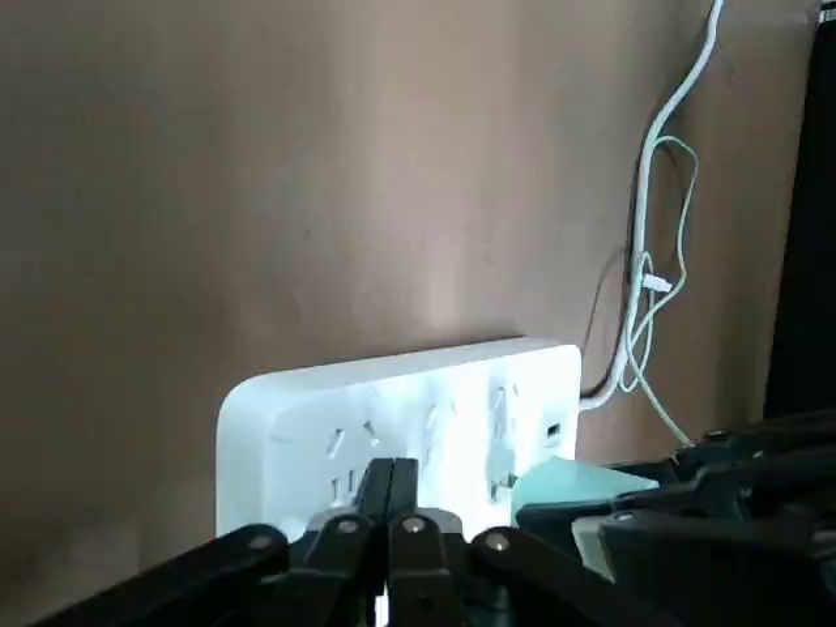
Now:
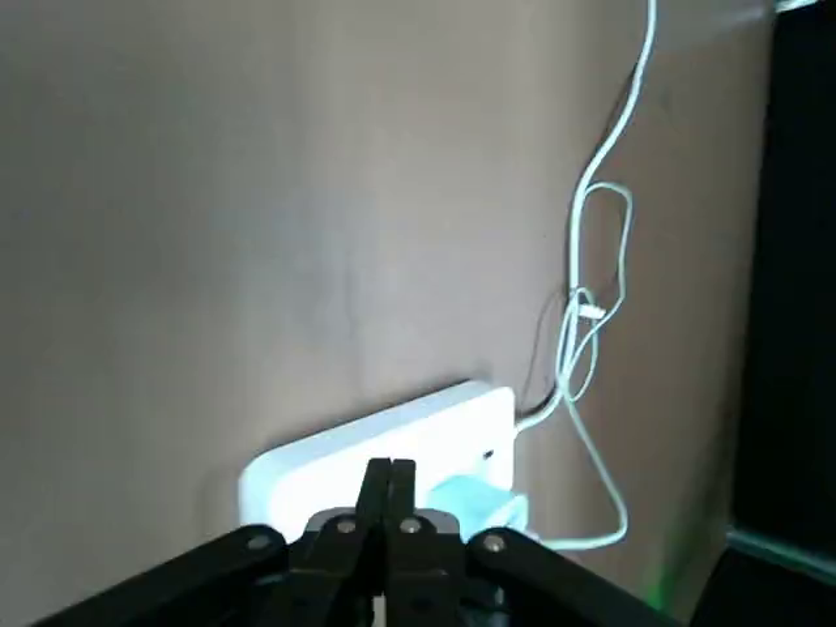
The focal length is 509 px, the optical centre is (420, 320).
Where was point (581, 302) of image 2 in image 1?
[645, 270]
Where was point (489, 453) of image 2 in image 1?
[554, 428]
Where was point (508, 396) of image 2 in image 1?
[575, 356]
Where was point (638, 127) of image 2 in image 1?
[704, 89]
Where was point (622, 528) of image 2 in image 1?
hidden
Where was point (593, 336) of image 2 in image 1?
[650, 319]
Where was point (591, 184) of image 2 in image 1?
[660, 135]
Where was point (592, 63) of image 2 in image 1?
out of view
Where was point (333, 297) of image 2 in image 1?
[372, 172]
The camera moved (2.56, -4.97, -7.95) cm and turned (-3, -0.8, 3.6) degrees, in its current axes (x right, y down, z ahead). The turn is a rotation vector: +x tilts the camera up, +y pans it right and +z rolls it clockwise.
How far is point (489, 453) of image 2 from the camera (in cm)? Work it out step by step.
Same point in image 1: (554, 428)
Lens distortion: small
Without the rotation = (554, 428) rotated by (3, 0.8, -3.6) degrees = (566, 392)
Shift in x = 566 - 489 = 77 px
Pixels from centre = 566 - 420 = 146 px
Depth = (focal length × move right - pixels from centre × move ahead) / shift = (509 × 2.56 - 146 × (-7.95)) / 77 = (1303.04 - (-1160.7)) / 77 = 2463.74 / 77 = 32.0 cm
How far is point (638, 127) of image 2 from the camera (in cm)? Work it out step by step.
Same point in image 1: (704, 89)
Lens distortion: small
Without the rotation = (704, 89) rotated by (3, 0.8, -3.6) degrees = (705, 36)
Shift in y = 36 - 127 = -91 px
Pixels from centre = 36 - 320 = -284 px
Depth = (focal length × move down - pixels from centre × move ahead) / shift = (509 × (-4.97) - (-284) × (-7.95)) / (-91) = (-2529.73 - 2257.8) / (-91) = -4787.53 / (-91) = 52.6 cm
